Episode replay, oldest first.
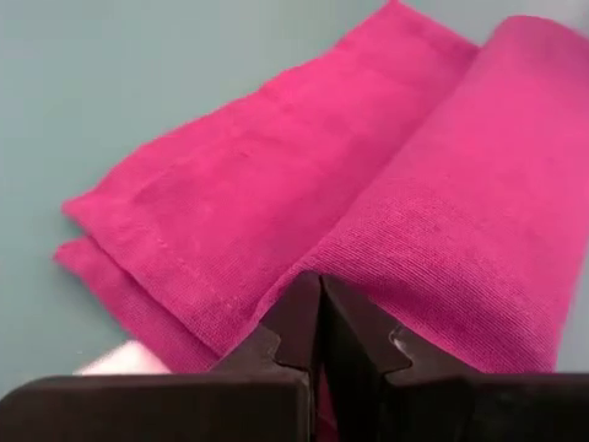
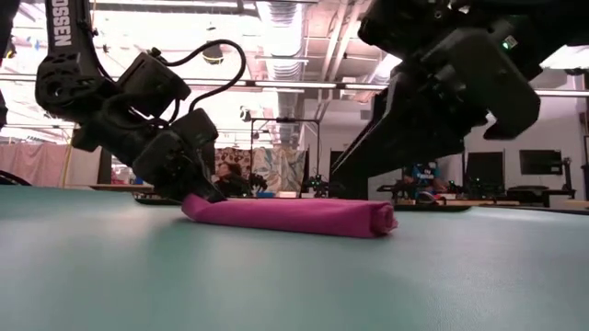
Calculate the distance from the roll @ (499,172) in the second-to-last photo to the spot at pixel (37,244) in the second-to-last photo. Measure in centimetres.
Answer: 15.5 cm
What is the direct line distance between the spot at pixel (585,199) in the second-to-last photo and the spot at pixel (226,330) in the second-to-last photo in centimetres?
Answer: 13.2 cm
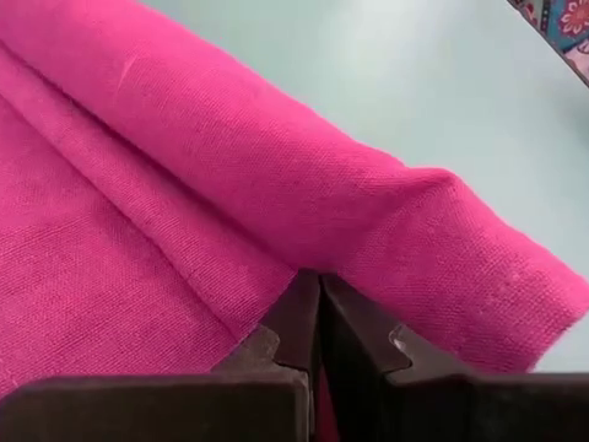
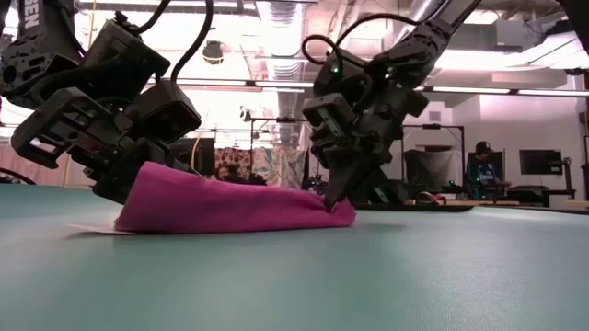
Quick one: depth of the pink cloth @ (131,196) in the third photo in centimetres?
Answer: 12.8 cm
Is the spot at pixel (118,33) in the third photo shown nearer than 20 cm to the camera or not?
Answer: yep
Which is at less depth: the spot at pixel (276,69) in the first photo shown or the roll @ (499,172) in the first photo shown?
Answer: the roll @ (499,172) in the first photo shown
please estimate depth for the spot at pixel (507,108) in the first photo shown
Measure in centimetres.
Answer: 15.6 cm
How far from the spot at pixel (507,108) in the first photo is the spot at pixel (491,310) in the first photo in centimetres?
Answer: 8.8 cm
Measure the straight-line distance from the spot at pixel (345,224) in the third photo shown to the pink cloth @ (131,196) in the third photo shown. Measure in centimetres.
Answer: 7.0 cm
